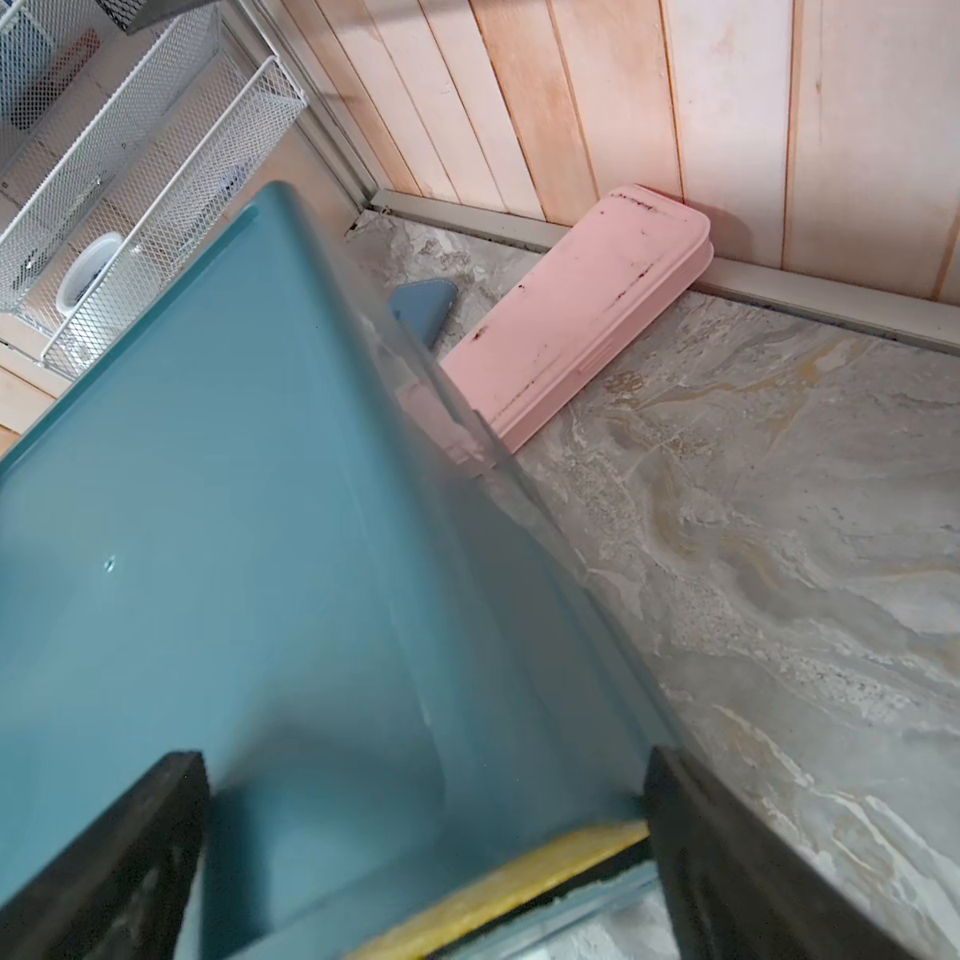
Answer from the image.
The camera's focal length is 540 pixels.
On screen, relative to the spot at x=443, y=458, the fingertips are lower.
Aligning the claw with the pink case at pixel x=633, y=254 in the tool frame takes 130 mm right and 51 mm up.
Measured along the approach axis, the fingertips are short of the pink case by 313 mm.
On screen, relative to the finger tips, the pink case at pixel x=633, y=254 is higher.
